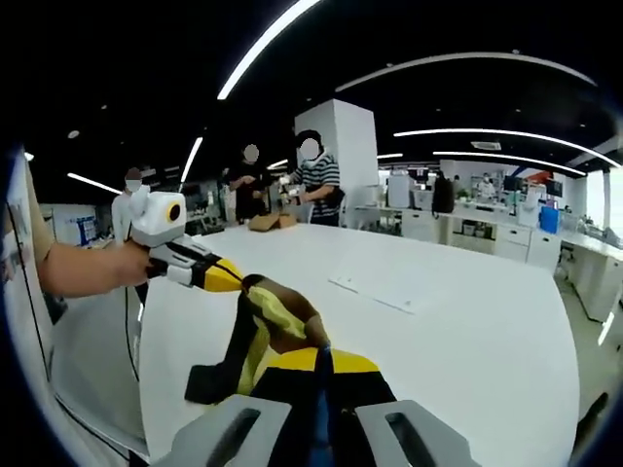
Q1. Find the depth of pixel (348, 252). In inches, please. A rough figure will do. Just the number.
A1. 34

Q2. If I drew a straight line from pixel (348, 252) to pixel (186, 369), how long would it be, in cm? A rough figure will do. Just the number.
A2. 72

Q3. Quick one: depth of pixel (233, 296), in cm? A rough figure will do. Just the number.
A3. 56

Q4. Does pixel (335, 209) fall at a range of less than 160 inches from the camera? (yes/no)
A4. yes

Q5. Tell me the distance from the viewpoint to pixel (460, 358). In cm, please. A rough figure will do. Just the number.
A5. 26

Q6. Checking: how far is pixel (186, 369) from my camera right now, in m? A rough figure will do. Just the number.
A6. 0.28

